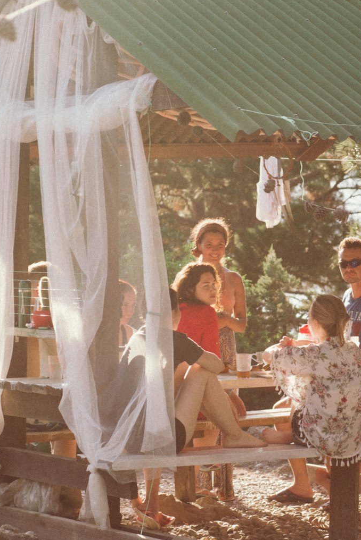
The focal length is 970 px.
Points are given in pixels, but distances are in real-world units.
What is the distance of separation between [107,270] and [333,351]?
52.7 inches

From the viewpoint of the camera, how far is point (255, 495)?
7.18 m

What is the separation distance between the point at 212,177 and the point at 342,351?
12166 mm

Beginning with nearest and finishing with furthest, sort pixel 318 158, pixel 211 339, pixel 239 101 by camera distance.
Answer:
pixel 239 101 → pixel 211 339 → pixel 318 158

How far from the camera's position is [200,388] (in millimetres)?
5396

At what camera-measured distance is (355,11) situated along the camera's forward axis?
278 inches

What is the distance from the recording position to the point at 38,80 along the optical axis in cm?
574

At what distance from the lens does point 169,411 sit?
5.09 m

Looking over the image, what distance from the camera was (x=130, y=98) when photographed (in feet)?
16.7

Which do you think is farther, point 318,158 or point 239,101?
point 318,158

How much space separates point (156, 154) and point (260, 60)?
1960mm

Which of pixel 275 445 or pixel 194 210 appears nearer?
pixel 275 445

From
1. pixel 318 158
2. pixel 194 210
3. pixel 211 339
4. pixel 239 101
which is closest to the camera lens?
pixel 239 101

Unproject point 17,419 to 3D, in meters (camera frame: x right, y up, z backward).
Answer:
(-1.07, -0.98, -6.39)

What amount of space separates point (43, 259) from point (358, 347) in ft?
30.5

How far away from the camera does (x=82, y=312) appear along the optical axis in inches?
211

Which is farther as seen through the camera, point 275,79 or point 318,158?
point 318,158

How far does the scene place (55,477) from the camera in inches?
228

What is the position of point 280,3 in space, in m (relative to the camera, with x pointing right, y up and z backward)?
(0.71, 1.89, -6.81)

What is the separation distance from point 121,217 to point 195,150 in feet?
8.14

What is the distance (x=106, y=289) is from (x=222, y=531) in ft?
5.59

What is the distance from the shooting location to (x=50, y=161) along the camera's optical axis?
5.53m

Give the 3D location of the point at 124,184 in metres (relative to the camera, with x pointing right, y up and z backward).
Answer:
(-0.31, 0.47, -5.29)
